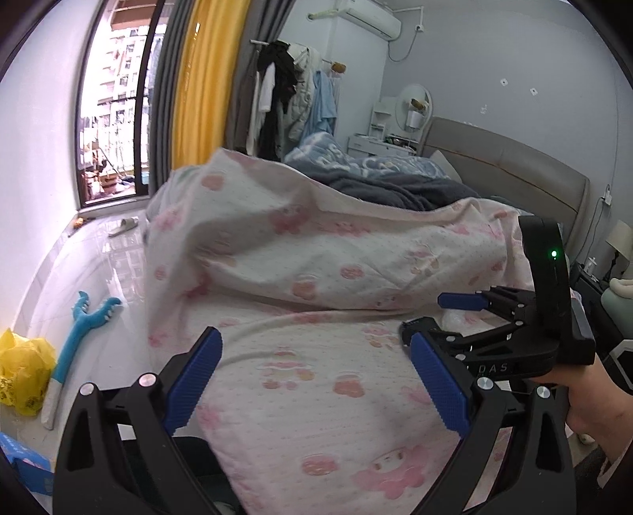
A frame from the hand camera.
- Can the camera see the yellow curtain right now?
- yep
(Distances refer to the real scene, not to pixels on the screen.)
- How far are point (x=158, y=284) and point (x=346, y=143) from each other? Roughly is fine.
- 2520 mm
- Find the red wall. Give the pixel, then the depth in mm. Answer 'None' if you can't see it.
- None
